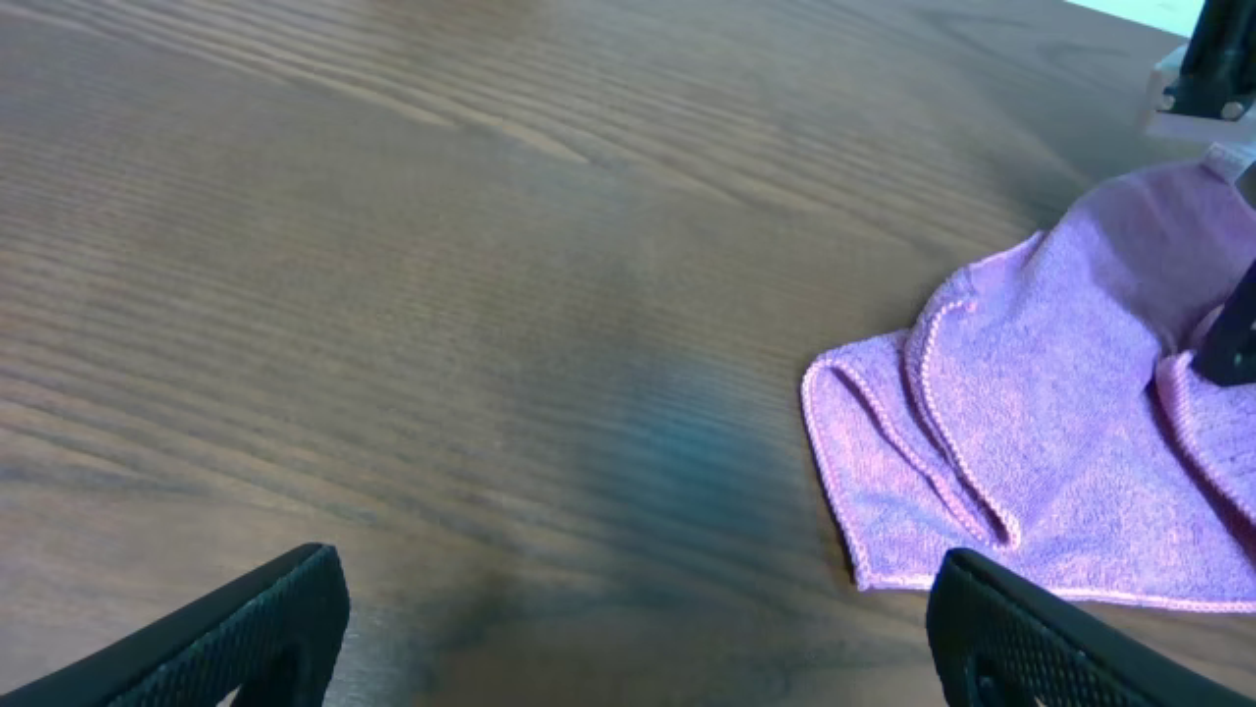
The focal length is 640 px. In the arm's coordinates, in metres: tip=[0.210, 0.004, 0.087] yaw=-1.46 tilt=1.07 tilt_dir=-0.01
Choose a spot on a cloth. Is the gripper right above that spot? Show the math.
Cloth: pixel (1027, 438)
Spot straight below the gripper: (554, 676)
Offset right in the image ≈ 0.181 m
Offset up in the image ≈ 0.089 m
Image right, in the arm's axes = (cos(yaw), sin(yaw)) = (cos(-1.46), sin(-1.46)) = (0.111, -0.994)
Image up, in the arm's axes = (-sin(yaw), cos(yaw)) = (0.994, 0.111)
Move = offset right × image right + offset up × image up = 0.181 × (0.111, -0.994) + 0.089 × (0.994, 0.111) = (0.109, -0.170) m
Target = tip + move = (0.210, 0.004) + (0.109, -0.170) = (0.319, -0.166) m
Length of the move = √(0.109² + (-0.170)²) = 0.202 m
Lined up (within 0.02 m)? 0.202 ≥ 0.02, so no
